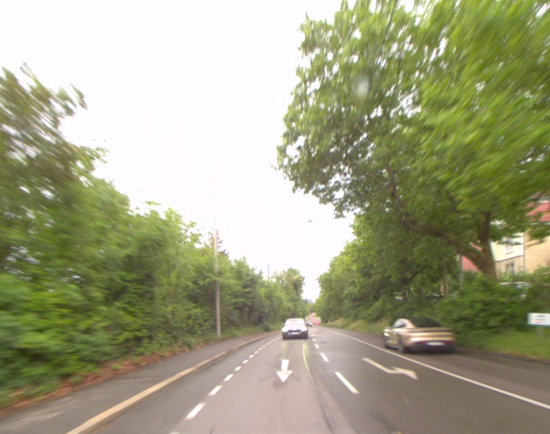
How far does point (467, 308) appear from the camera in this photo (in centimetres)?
1596

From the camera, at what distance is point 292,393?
8231mm

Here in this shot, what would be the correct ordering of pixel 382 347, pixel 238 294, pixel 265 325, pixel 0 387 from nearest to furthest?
pixel 0 387 < pixel 382 347 < pixel 238 294 < pixel 265 325

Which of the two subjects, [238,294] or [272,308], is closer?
[238,294]

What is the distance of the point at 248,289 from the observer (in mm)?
36437

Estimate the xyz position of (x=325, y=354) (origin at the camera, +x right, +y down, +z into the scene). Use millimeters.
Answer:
(2043, 5520, 16264)

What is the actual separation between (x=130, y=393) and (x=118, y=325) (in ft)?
12.8

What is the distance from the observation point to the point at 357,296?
5285cm

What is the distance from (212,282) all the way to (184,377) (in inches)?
525

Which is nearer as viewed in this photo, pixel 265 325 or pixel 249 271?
pixel 249 271

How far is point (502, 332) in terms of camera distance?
14431 millimetres

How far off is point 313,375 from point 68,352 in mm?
6125

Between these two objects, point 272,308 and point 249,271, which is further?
point 272,308

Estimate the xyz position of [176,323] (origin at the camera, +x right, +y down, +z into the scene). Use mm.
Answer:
(-4419, 4675, 18077)

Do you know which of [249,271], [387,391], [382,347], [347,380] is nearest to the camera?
[387,391]

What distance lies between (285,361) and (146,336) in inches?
198

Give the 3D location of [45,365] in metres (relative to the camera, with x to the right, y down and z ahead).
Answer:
(-4.64, 2.93, 7.91)

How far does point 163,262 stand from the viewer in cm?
1419

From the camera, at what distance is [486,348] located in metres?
14.6

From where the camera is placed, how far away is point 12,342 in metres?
7.09

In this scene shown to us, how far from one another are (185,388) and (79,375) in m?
2.37

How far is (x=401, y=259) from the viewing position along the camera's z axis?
3135 centimetres

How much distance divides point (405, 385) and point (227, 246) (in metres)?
49.3
